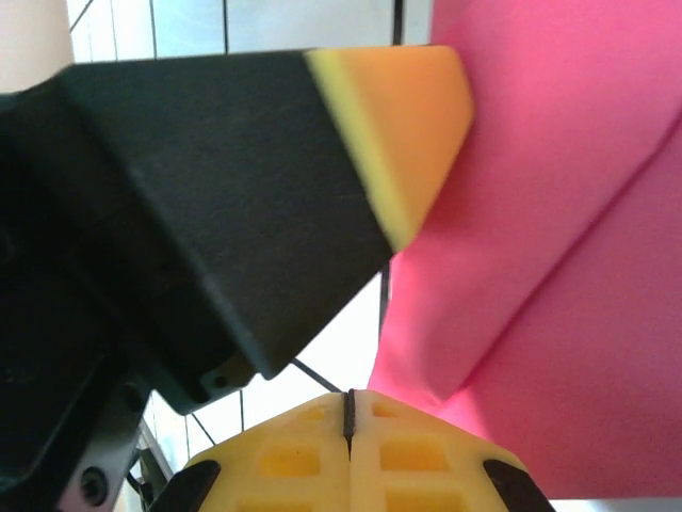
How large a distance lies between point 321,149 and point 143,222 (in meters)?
0.03

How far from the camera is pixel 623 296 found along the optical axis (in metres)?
0.07

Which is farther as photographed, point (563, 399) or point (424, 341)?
point (424, 341)

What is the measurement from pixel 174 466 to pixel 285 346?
371mm

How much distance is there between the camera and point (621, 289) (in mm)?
72

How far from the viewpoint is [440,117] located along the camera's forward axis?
3.07 inches

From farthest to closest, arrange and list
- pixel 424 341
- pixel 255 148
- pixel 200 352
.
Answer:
pixel 424 341 > pixel 200 352 > pixel 255 148

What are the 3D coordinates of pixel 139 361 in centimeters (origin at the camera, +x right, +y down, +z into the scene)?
(-3.7, 1.8, 7.6)

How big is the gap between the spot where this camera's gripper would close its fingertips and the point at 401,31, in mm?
91

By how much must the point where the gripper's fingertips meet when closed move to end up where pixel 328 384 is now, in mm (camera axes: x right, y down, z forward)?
(-6, 10, 56)

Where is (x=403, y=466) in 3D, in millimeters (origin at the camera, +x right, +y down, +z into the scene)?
(11, 35, 71)

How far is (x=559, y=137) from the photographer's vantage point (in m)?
0.08

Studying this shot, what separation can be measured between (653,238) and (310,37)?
10.8 cm

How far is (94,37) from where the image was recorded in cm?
37.6

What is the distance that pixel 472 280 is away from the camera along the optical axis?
0.315 ft

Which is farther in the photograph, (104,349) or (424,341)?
(424,341)

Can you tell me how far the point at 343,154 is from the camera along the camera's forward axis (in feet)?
0.21

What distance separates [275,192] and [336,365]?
0.09 metres

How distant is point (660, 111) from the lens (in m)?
0.06

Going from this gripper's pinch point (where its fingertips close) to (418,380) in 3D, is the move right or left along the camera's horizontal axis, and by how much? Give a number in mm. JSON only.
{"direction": "right", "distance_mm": 19}

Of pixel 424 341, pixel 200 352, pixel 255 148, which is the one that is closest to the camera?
pixel 255 148

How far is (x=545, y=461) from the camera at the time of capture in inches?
3.47

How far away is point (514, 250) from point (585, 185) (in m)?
0.02

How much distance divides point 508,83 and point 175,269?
72mm

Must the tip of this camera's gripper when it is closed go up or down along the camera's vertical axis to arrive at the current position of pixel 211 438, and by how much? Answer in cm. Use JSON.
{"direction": "down", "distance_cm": 8.0}

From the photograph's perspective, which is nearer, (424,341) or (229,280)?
(229,280)

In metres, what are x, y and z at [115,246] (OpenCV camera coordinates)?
(-0.036, -0.002, 0.067)
